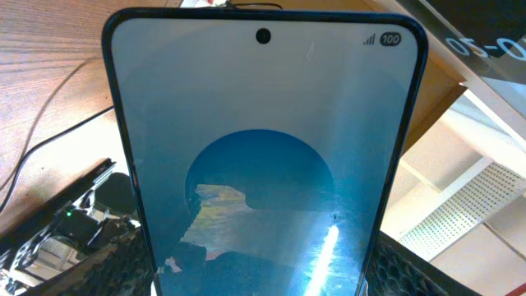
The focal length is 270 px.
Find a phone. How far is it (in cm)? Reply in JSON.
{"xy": [265, 95], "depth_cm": 6.9}
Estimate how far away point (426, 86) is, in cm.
93.8
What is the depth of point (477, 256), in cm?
244.1
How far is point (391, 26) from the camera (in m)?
0.061
